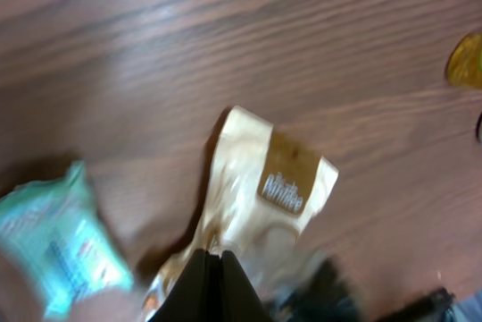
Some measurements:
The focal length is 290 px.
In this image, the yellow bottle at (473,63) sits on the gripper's right.
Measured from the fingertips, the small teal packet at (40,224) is 17 cm away.
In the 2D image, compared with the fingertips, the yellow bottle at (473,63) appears higher.
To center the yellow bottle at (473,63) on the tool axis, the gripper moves 28 cm right and 3 cm up.
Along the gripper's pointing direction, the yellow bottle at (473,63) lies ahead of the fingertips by 25 cm.
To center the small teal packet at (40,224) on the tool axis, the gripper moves 12 cm left and 6 cm down.
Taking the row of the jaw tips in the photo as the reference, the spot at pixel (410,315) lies below it.
